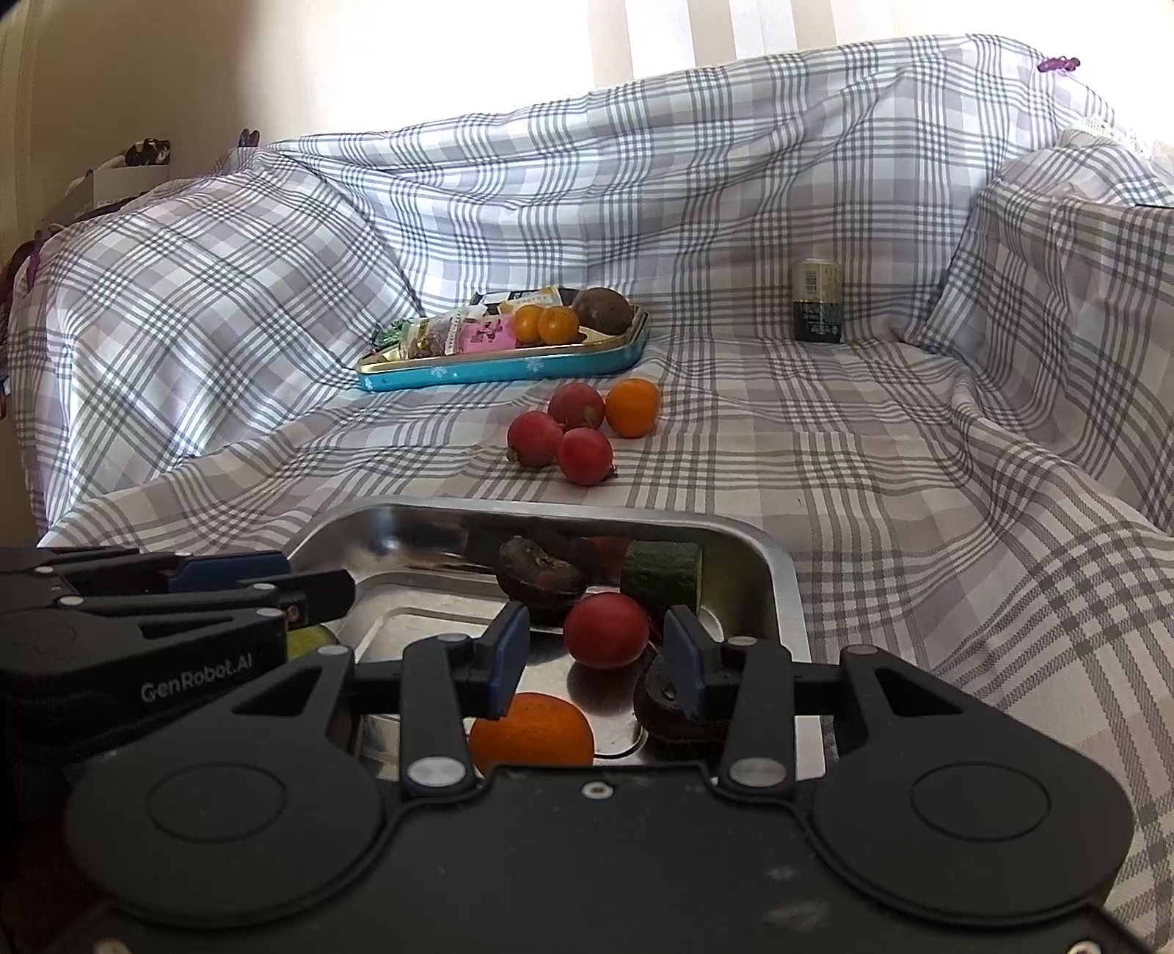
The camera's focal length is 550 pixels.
The picture puts the metal tray seen at 417,558 at a depth of 29 cm.
The real-world width of the red fruit seen at 605,630 is close to 4 cm.
